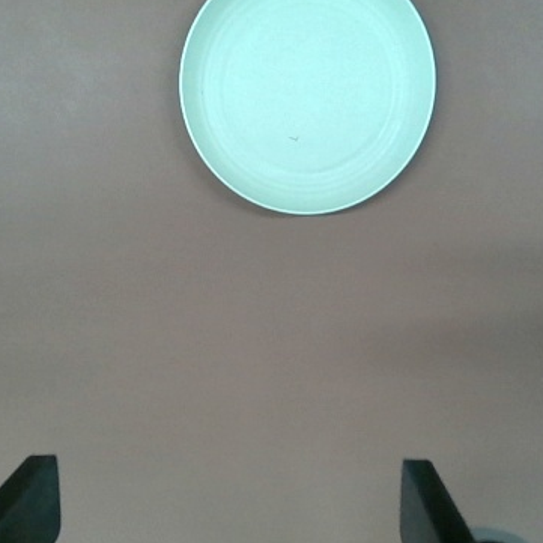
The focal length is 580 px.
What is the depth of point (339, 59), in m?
0.53
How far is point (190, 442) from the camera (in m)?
0.61
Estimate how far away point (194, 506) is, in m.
0.63
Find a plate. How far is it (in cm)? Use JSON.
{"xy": [309, 57], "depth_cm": 52.9}
